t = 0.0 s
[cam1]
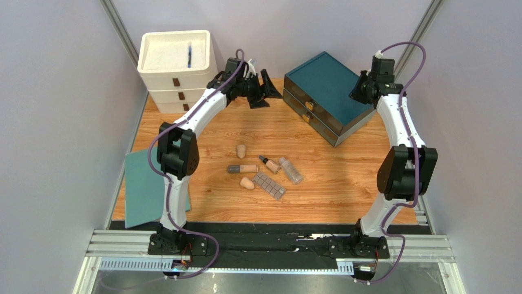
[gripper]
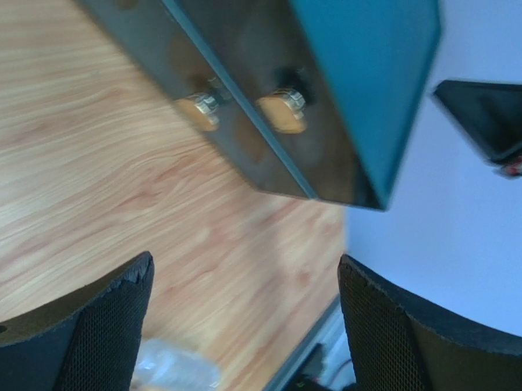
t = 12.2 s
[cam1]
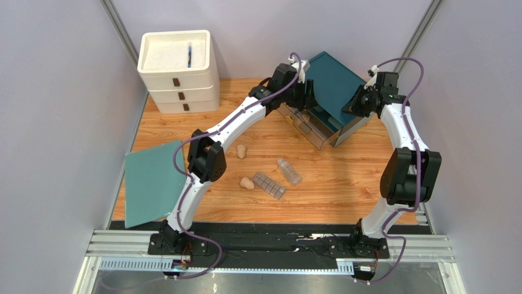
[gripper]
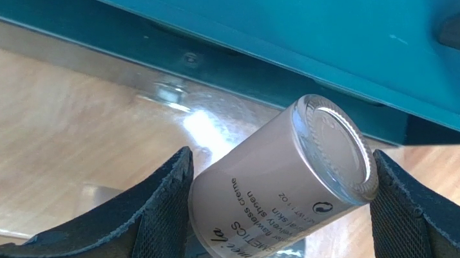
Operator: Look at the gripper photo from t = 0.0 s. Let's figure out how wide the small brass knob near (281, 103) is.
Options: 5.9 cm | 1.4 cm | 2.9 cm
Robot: 2.9 cm
